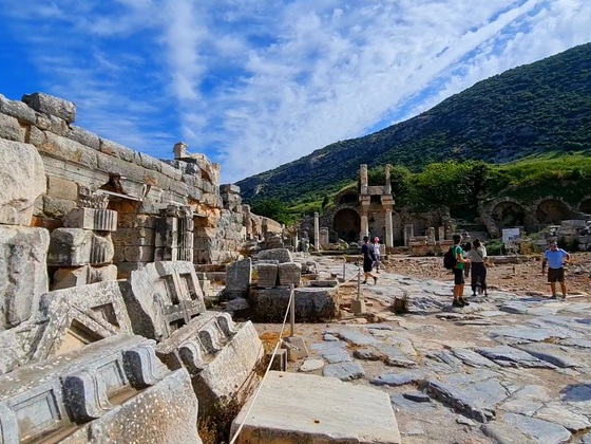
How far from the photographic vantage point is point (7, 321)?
11.3 feet

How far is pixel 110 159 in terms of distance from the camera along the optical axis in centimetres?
900

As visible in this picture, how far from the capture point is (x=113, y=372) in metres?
2.29

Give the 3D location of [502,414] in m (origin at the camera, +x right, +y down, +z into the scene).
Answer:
(1.72, 1.60, 3.33)

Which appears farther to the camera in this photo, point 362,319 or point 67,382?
point 362,319

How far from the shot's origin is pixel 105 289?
336 cm

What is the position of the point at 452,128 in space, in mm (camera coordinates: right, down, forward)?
(29407, -17480, 76089)

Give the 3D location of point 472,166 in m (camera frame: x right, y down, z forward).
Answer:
(18.46, -5.78, 42.20)

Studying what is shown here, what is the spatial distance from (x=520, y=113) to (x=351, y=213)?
1606 inches

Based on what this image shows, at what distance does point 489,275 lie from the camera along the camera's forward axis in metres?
15.0

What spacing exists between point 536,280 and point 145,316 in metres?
13.1

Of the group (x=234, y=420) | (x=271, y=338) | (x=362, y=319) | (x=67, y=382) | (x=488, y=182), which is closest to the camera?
(x=67, y=382)

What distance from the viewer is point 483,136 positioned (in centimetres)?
6569

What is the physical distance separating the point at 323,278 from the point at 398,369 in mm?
6303

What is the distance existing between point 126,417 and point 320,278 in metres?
8.77

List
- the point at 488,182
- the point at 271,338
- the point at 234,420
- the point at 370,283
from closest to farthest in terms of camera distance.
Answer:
the point at 234,420
the point at 271,338
the point at 370,283
the point at 488,182

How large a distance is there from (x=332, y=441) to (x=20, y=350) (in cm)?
186

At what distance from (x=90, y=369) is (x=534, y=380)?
415 centimetres

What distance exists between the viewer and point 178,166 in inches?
484

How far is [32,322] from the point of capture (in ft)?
8.82

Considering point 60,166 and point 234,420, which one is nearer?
point 234,420

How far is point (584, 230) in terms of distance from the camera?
20426 millimetres

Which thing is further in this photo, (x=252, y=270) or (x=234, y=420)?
(x=252, y=270)
